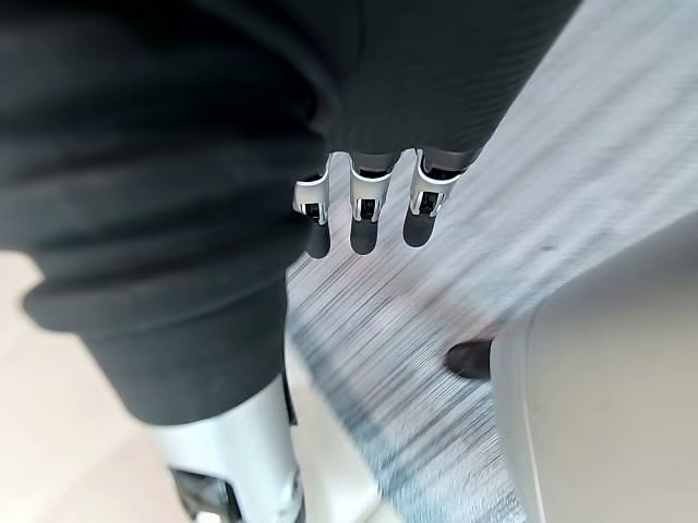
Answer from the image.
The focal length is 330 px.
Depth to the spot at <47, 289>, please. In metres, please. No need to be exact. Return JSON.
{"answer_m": 0.05}
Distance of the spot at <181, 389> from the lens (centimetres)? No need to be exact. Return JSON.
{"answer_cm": 6}
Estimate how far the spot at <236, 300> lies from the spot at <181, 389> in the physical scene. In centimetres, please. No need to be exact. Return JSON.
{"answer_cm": 2}
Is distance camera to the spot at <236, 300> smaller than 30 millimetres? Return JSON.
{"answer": false}
